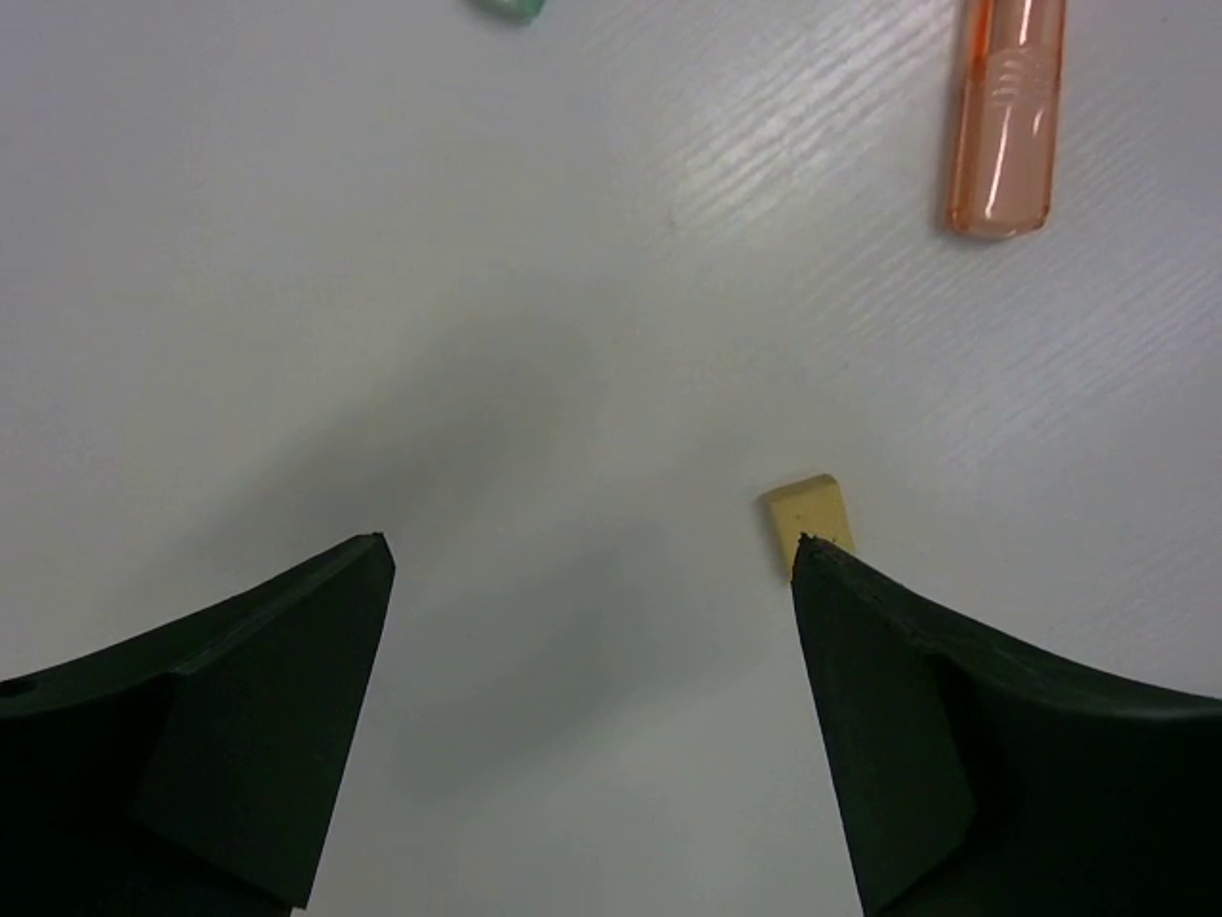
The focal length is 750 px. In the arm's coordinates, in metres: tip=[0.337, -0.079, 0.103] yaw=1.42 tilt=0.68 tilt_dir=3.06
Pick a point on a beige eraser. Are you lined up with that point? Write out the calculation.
Beige eraser: at (808, 507)
Where the gripper would land if lowered straight down: (612, 460)
Gap right in the picture ≈ 0.062 m
Gap up in the picture ≈ -0.014 m
Picture right, in the arm's axes = (cos(yaw), sin(yaw)) = (cos(1.42), sin(1.42)) = (0.150, 0.989)
Picture up, in the arm's axes = (-sin(yaw), cos(yaw)) = (-0.989, 0.150)
Move = gap right × picture right + gap up × picture up = 0.062 × (0.150, 0.989) + (-0.014) × (-0.989, 0.150) = (0.023, 0.059) m
Target = tip + move = (0.337, -0.079) + (0.023, 0.059) = (0.360, -0.020) m
Distance to move = √(0.023² + 0.059²) = 0.063 m
Lined up (within 0.02 m)? 0.063 ≥ 0.02, so no
